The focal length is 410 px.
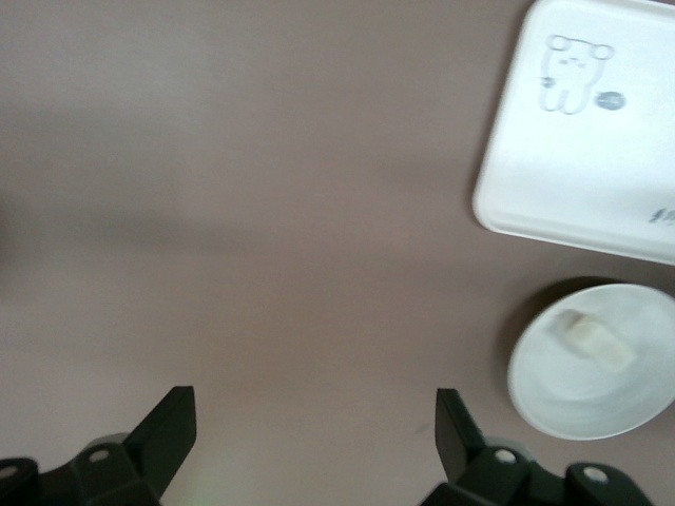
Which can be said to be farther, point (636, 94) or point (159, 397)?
point (159, 397)

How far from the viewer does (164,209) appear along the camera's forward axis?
1.372 feet

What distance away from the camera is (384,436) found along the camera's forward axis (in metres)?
0.511

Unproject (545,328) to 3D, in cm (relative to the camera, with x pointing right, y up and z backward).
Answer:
(22.9, -7.9, -45.5)

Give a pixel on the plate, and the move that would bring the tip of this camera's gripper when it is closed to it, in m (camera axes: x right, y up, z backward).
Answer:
[542,405], offset (0.249, -0.112, -0.315)

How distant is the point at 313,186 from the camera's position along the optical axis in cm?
41.0

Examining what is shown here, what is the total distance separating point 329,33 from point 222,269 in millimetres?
256

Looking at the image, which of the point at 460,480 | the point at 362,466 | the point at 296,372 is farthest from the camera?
the point at 362,466

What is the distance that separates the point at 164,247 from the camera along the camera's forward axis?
1.415ft

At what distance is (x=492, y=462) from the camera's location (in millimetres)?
102

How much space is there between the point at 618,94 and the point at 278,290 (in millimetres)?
383

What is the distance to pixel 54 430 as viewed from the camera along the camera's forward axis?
508 millimetres

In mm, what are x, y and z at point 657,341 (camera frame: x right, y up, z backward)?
(357, -94, -456)

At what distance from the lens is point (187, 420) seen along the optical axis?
0.144 m

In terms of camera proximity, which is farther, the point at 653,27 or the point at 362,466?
the point at 362,466

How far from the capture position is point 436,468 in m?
0.527

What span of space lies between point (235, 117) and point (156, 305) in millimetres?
223

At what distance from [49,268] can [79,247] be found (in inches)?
1.78

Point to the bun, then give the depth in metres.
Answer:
(592,339), 0.431 metres
